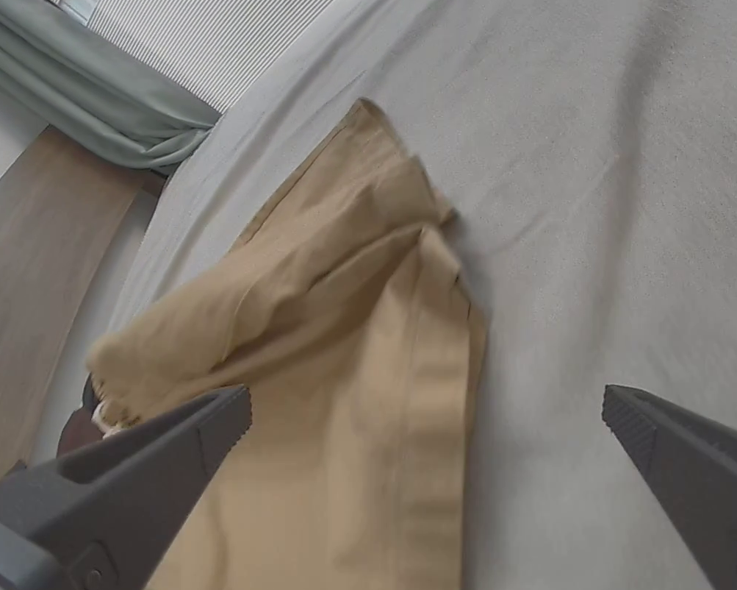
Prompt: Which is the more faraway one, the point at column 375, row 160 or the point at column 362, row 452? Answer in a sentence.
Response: Of the point at column 375, row 160 and the point at column 362, row 452, the more distant from the viewpoint is the point at column 375, row 160.

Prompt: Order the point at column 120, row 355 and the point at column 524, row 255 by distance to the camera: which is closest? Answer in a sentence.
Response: Looking at the point at column 120, row 355 and the point at column 524, row 255, what sits nearer the lens is the point at column 524, row 255.

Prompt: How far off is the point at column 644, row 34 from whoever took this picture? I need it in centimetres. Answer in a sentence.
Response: The distance from the camera to the point at column 644, row 34 is 12.4 cm.

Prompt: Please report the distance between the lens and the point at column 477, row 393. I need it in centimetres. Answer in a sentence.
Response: In camera coordinates, the point at column 477, row 393 has a depth of 14.3 cm.

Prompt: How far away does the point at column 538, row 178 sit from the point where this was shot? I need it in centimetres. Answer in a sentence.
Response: The estimated depth of the point at column 538, row 178 from the camera is 15.1 cm.

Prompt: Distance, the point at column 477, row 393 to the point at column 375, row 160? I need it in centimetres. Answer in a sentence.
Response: Measured in 3D, the distance from the point at column 477, row 393 to the point at column 375, row 160 is 18.2 cm.

